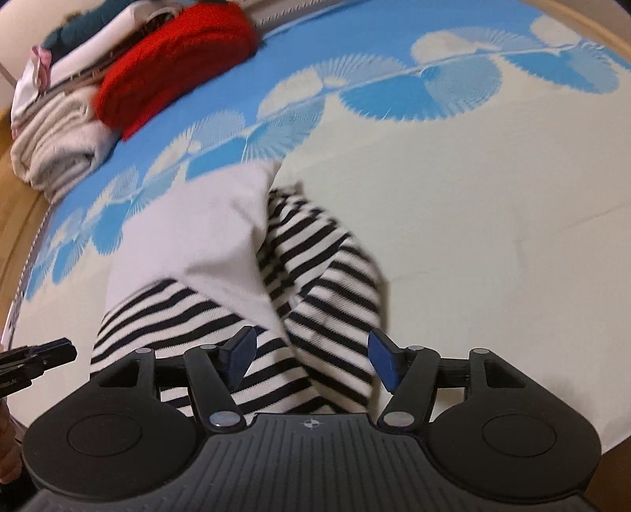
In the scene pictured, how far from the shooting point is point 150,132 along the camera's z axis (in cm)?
75.3

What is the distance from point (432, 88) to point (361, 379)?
393 millimetres

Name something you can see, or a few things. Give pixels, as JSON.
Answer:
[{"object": "striped sleeve", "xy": [335, 315]}]

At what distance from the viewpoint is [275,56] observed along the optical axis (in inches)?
25.43

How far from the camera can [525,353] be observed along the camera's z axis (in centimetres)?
17.2

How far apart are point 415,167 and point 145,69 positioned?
2.821 feet

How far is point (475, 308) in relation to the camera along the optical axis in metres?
0.205

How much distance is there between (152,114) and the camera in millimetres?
803

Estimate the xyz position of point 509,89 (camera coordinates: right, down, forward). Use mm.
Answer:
(275, -245, 292)

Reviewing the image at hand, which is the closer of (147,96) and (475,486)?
(475,486)

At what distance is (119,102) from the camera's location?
27.71 inches

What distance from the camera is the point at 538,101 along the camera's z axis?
264 millimetres

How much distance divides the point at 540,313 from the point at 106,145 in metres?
1.229

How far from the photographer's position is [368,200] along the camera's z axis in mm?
295

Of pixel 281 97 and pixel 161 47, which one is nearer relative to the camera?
pixel 281 97

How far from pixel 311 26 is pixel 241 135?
574 mm

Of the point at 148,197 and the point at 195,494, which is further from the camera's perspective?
the point at 148,197

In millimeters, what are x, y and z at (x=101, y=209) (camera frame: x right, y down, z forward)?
(-563, -145, 623)
